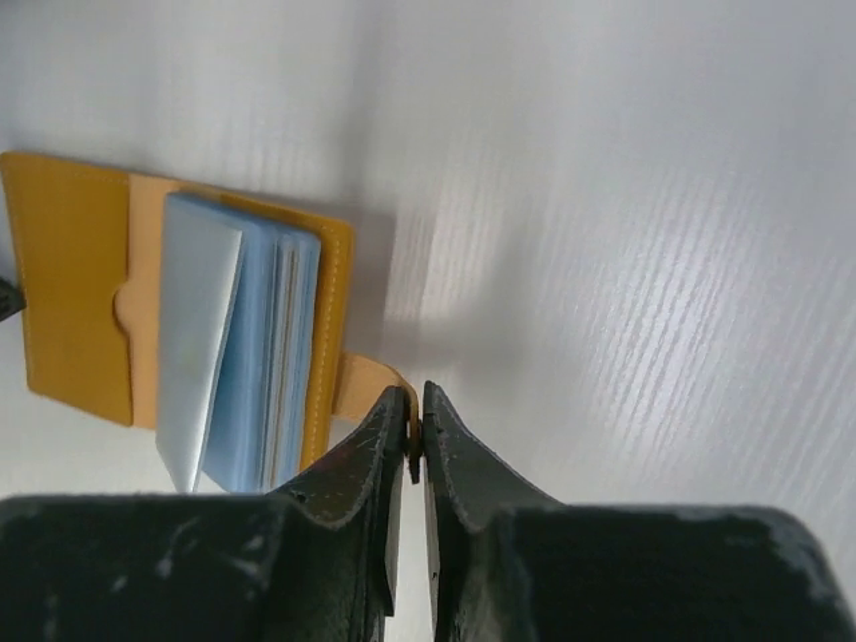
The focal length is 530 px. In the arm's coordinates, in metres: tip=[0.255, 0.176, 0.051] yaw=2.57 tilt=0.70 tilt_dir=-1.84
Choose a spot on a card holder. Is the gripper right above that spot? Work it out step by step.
Card holder: pixel (87, 221)
Going straight down, the gripper lands at: (442, 360)
Error right in the image ≈ -0.135 m
Error up in the image ≈ 0.047 m
Image right, in the arm's axes = (cos(yaw), sin(yaw)) = (cos(2.57), sin(2.57)) = (-0.841, 0.541)
Image up, in the arm's axes = (-sin(yaw), cos(yaw)) = (-0.541, -0.841)
Move = error right * image right + error up * image up = -0.135 * (-0.841, 0.541) + 0.047 * (-0.541, -0.841) = (0.088, -0.113) m
New position = tip + move = (0.255, 0.176) + (0.088, -0.113) = (0.343, 0.063) m
Distance to move = sqrt(0.088^2 + (-0.113)^2) = 0.143 m
Lined up (within 0.02 m)? 0.143 >= 0.02, so no
